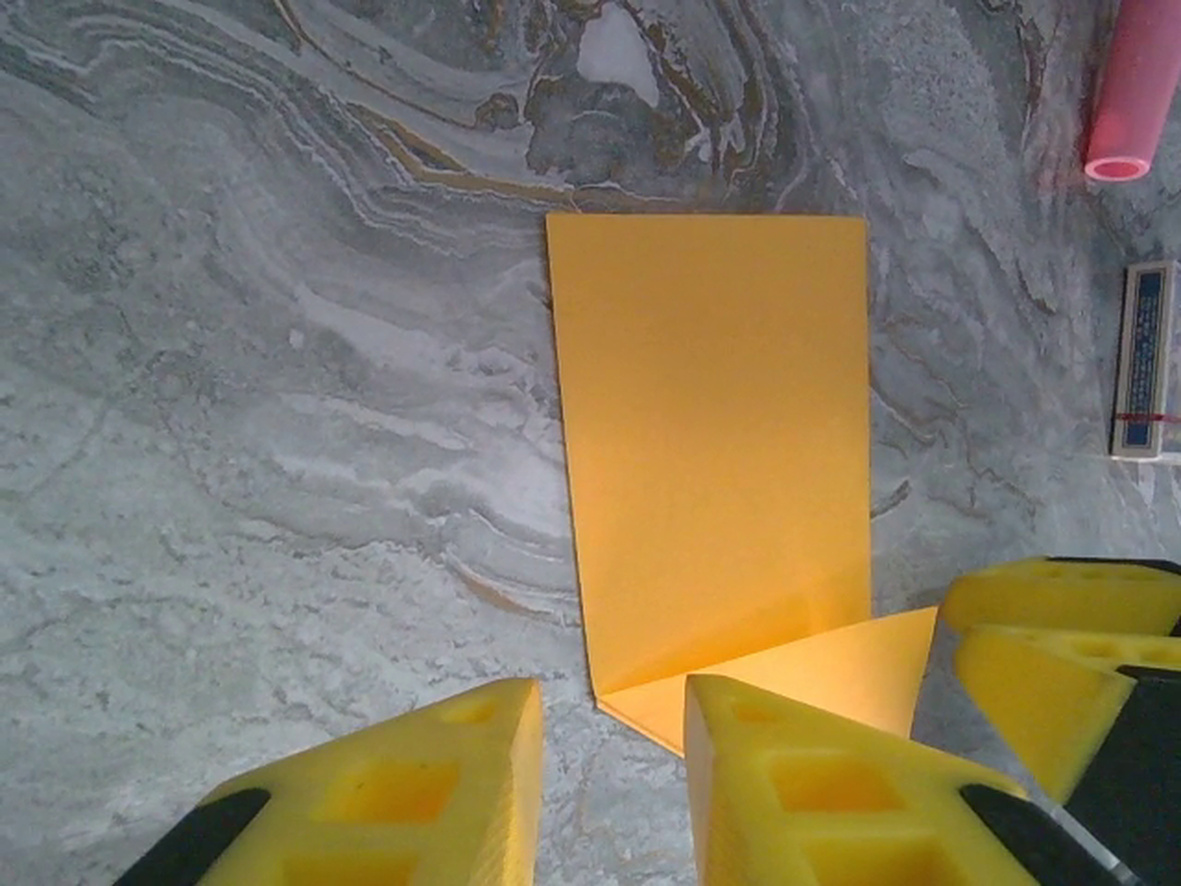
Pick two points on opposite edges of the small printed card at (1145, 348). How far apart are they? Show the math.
Physical size: about 9.0 cm
Edge pixels: (1145, 263), (1145, 460)
Apparent size = 460 - 263 = 197 px
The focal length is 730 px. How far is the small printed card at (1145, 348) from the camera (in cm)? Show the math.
Depth = focal length * physical size / apparent size = 730 * 9.0 / 197 = 33.4 cm
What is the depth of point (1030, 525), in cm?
28.5
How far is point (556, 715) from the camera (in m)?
0.150
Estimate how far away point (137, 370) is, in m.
0.102
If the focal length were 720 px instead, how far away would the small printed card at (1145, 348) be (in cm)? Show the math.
Depth = focal length * physical size / apparent size = 720 * 9.0 / 197 = 32.9 cm
